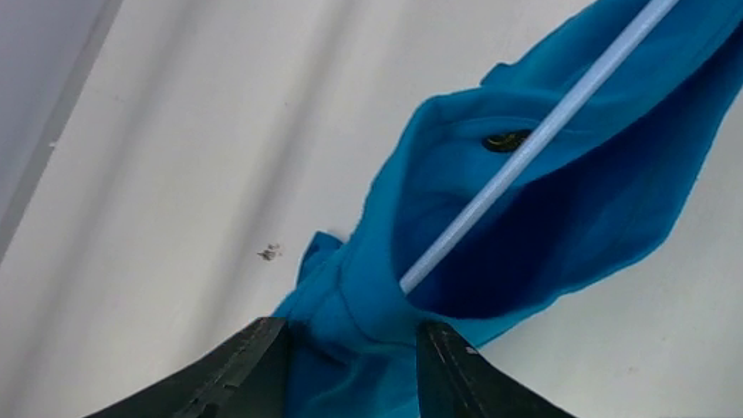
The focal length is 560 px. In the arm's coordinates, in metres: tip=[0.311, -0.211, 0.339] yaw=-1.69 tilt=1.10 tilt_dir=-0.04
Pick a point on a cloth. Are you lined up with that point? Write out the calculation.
Cloth: at (598, 199)
Spot straight below the gripper: (352, 333)
Gap right in the picture ≈ 0.079 m
Gap up in the picture ≈ 0.052 m
Picture right, in the arm's axes = (cos(yaw), sin(yaw)) = (cos(-1.69), sin(-1.69)) = (-0.119, -0.993)
Picture up, in the arm's axes = (-sin(yaw), cos(yaw)) = (0.993, -0.119)
Move = gap right * picture right + gap up * picture up = 0.079 * (-0.119, -0.993) + 0.052 * (0.993, -0.119) = (0.042, -0.085) m
New position = tip + move = (0.311, -0.211) + (0.042, -0.085) = (0.353, -0.296) m
Length of the move = sqrt(0.042^2 + (-0.085)^2) = 0.095 m
Lined up (within 0.02 m)? 0.095 >= 0.02, so no
